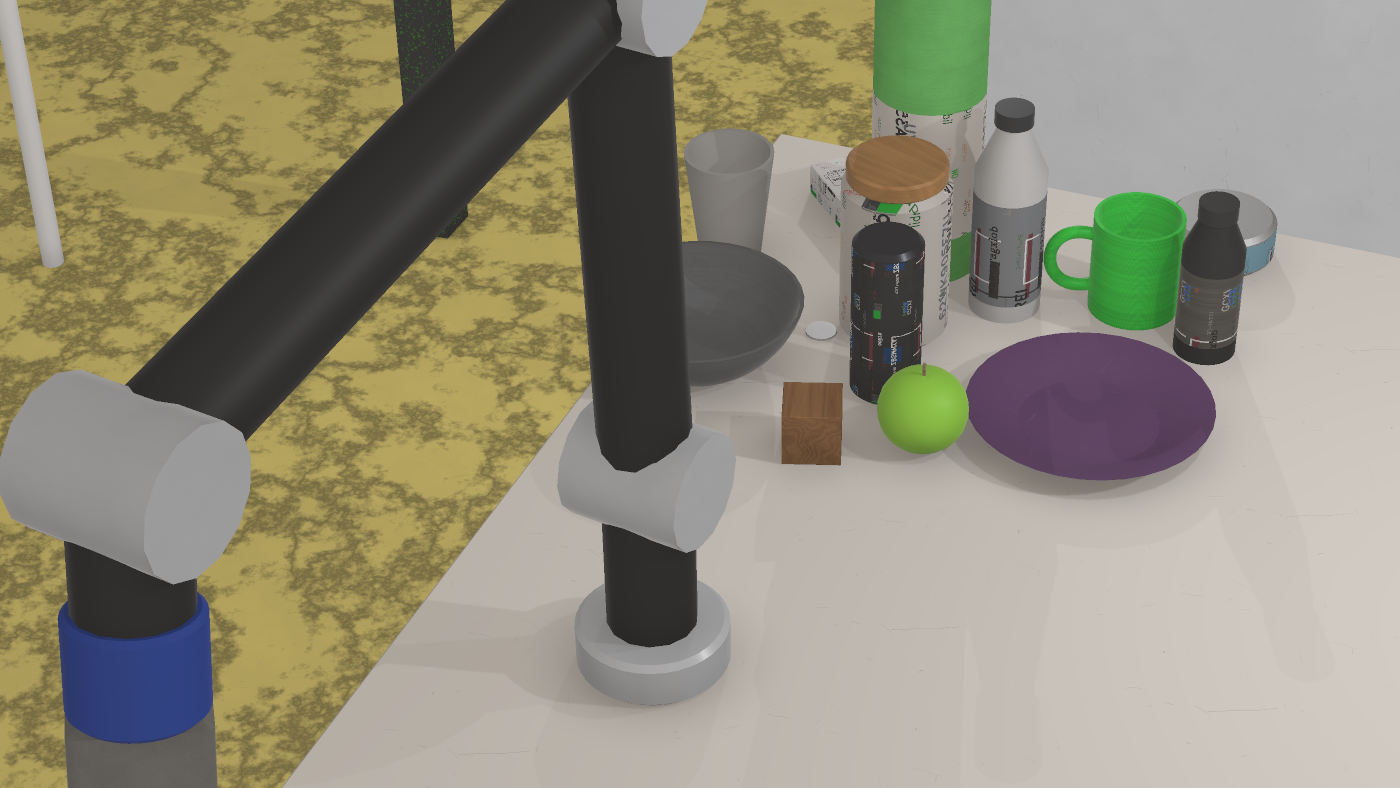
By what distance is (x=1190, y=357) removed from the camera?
211.2 centimetres

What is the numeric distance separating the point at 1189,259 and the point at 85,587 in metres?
1.028

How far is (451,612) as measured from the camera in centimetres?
189.6

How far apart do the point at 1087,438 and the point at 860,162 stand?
0.265 meters

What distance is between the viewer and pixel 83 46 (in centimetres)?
416.9

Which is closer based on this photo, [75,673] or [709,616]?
[75,673]

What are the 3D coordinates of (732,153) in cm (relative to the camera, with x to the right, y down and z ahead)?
(2.6, -19.3, 223.4)

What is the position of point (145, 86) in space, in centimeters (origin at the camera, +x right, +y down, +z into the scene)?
(-81.0, -44.9, 406.8)

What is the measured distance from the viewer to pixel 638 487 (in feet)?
5.652

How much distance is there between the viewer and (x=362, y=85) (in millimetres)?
4060

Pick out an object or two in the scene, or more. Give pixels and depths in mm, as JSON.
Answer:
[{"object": "block", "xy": [811, 423], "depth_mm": 1998}, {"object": "coin", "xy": [821, 330], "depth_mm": 2154}]

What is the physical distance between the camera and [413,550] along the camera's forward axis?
319.6 cm

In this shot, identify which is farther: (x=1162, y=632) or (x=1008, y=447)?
(x=1008, y=447)

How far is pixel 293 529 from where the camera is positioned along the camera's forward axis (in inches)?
127.22

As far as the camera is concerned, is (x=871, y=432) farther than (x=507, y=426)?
No

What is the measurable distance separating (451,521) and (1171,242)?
1.326 metres

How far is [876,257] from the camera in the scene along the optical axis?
2.000 metres

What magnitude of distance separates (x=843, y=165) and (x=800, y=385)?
33.2 centimetres
